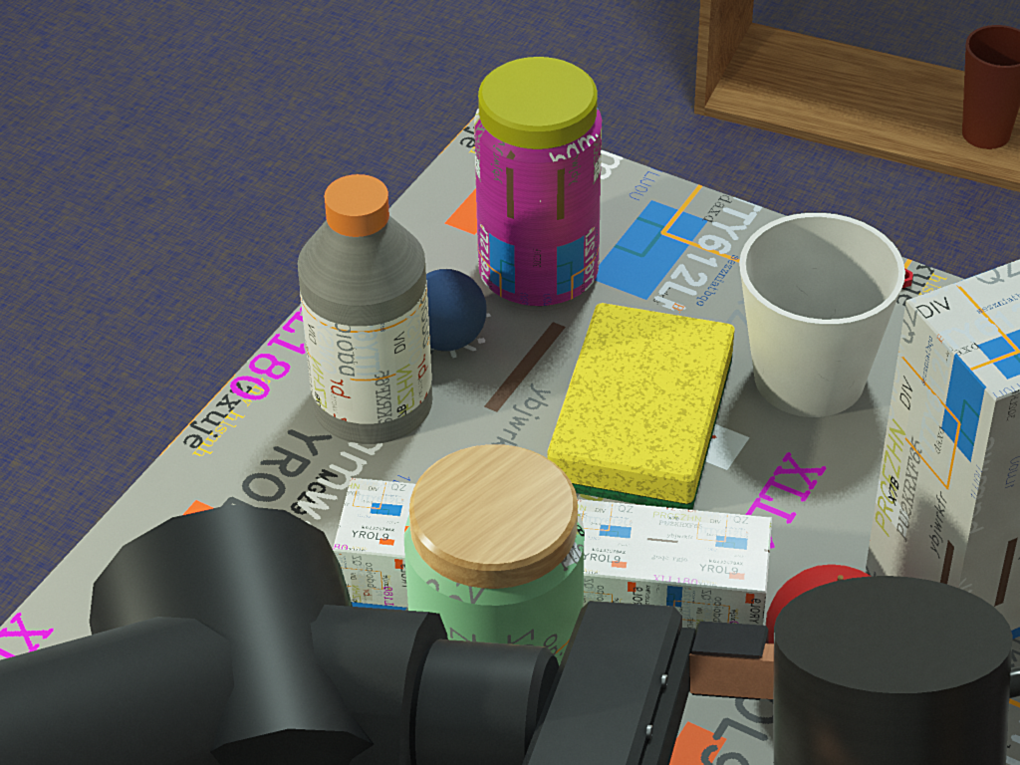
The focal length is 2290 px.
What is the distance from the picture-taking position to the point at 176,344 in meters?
2.189

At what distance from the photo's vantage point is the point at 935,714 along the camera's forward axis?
740mm

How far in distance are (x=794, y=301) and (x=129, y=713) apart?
537 millimetres

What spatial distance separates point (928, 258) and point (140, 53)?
88.9 cm

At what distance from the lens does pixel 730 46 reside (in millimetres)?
2452

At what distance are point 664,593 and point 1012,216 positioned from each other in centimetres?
135.7

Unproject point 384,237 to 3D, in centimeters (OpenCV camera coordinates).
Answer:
(-5.9, -6.9, 108.5)

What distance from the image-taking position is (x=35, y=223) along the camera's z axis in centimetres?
231.4

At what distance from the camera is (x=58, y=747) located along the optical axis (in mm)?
715

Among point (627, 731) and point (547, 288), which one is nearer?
point (627, 731)

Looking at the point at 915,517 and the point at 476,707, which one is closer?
the point at 476,707

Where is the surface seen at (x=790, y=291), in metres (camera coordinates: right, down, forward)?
(0.145, -0.047, 1.179)

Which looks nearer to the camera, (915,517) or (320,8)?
(915,517)

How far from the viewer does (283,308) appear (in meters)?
2.222

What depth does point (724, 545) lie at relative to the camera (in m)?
1.055

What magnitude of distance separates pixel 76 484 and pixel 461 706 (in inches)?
52.00

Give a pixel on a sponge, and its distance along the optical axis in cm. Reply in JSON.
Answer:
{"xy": [642, 405], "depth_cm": 113.5}

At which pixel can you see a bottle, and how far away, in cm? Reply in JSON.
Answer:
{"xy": [366, 317], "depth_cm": 109.2}

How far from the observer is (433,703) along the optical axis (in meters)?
0.799
